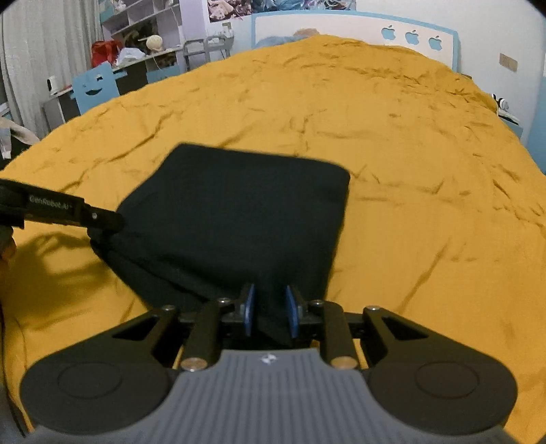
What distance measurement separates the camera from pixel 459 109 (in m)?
0.642

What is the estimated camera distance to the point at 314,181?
238mm

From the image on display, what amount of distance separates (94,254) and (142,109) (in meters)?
0.635

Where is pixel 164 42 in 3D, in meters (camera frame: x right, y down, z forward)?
(-0.960, -1.675, 1.722)

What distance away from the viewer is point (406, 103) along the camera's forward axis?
0.616 meters

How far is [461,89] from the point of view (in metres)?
0.830

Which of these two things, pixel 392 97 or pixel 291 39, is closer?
pixel 392 97

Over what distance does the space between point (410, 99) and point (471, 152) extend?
387 mm

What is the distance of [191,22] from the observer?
1541mm

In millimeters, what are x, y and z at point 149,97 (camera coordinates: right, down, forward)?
(-421, -455, 741)

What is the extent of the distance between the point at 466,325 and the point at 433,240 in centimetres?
9.9

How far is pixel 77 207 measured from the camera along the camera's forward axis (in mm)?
179

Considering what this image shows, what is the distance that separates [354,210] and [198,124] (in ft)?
1.413

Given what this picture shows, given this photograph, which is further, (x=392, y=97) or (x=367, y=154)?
(x=392, y=97)

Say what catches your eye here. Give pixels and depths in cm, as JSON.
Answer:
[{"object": "cluttered desk", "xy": [143, 59], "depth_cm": 159.3}, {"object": "white headboard", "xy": [354, 29], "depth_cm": 129.5}, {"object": "wide bed", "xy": [393, 143], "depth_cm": 39.4}, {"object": "light blue chair", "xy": [97, 87], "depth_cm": 138.7}]

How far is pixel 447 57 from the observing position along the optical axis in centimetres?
110.6

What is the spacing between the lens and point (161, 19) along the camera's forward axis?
1.623 metres

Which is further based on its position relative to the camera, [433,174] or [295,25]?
[295,25]
